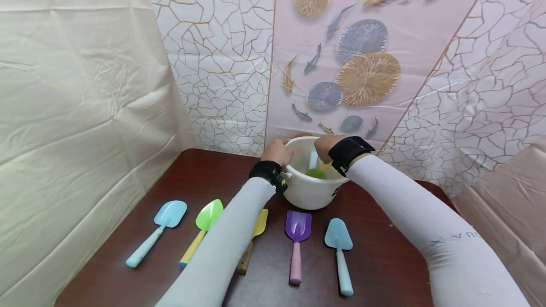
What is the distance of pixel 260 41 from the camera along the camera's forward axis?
1.708 ft

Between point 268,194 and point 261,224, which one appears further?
point 261,224

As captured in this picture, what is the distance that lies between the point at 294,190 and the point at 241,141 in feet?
1.018

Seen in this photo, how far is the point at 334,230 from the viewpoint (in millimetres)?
563

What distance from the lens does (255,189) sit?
0.434 metres

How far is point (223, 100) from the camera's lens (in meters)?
0.643

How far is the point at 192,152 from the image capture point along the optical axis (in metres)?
0.840

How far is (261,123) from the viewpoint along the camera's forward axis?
2.337 ft

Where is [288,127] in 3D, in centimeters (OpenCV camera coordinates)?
(6.7, -9.4, 69.2)

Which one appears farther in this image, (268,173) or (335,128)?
(335,128)

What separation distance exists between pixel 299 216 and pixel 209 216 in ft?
0.834

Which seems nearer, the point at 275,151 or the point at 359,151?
the point at 359,151

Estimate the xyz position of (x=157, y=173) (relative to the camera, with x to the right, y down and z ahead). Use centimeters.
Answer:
(-37.7, 7.6, 70.0)

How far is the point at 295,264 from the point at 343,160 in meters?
0.289

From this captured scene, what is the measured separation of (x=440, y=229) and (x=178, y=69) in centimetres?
65.9

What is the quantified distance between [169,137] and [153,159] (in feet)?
0.330

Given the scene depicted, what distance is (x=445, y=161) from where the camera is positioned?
2.320 feet

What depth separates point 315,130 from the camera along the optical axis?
67.4cm

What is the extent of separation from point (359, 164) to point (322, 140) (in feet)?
0.444

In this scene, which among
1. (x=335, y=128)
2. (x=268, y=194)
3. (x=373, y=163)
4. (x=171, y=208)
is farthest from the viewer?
(x=335, y=128)

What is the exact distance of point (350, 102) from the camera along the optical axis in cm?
57.2

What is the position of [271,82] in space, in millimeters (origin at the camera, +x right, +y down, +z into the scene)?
(10, -223, 590)

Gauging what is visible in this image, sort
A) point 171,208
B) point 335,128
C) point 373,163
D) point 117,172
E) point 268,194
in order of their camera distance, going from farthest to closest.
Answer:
1. point 335,128
2. point 171,208
3. point 117,172
4. point 268,194
5. point 373,163
